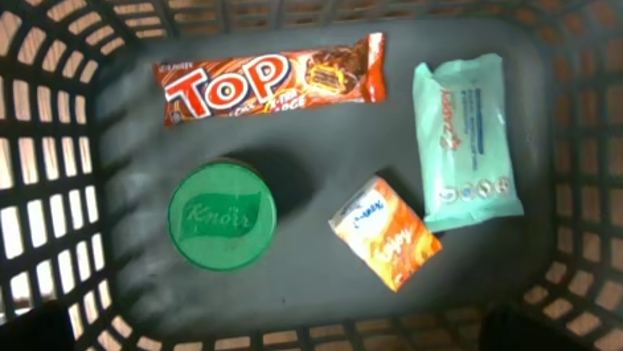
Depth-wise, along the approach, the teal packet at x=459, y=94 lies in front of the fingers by two hundred forty-two millimetres.
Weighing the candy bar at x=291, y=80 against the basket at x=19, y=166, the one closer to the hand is the basket.
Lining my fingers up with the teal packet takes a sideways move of one hundred thirty-nine millimetres to the right.
